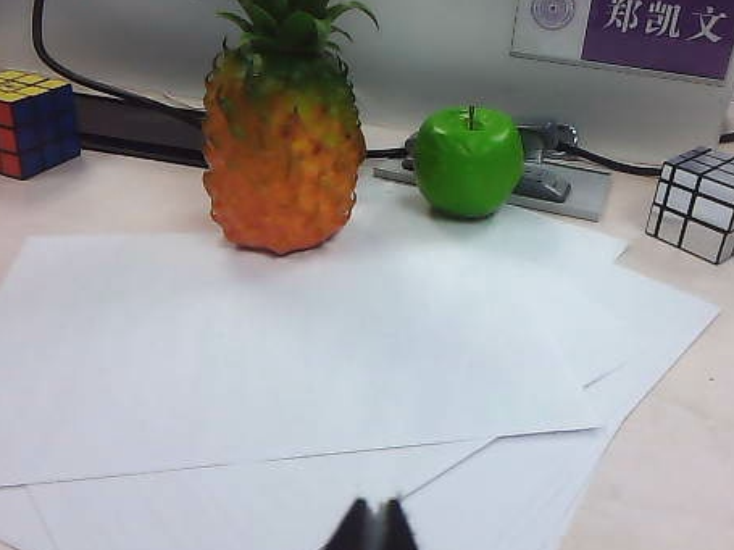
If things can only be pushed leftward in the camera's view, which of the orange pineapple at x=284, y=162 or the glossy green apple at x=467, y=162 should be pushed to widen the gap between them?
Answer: the orange pineapple
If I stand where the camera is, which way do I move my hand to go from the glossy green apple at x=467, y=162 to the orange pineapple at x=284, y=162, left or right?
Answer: left
